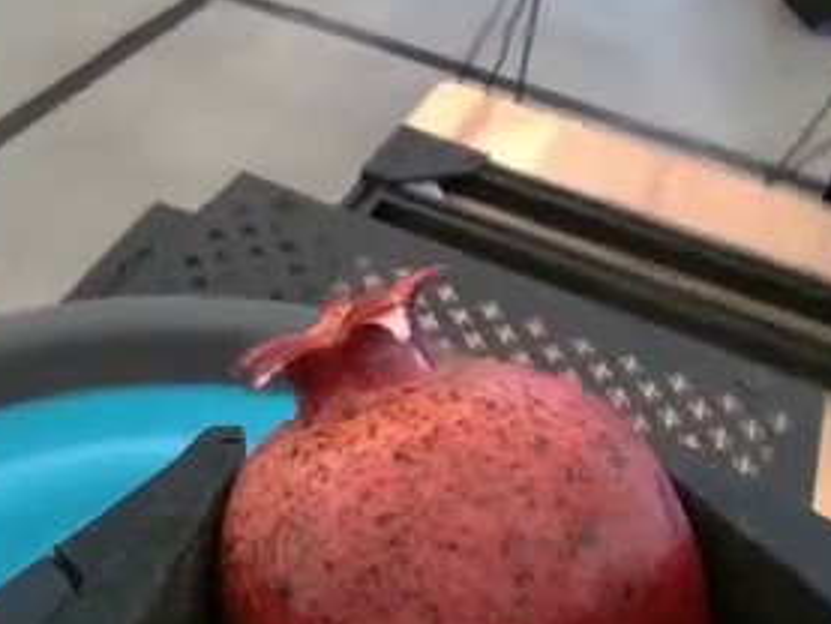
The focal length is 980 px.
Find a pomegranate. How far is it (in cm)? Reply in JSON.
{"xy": [466, 607], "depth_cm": 7.3}
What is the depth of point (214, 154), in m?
2.103
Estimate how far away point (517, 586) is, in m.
0.074
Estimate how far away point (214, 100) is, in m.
2.260
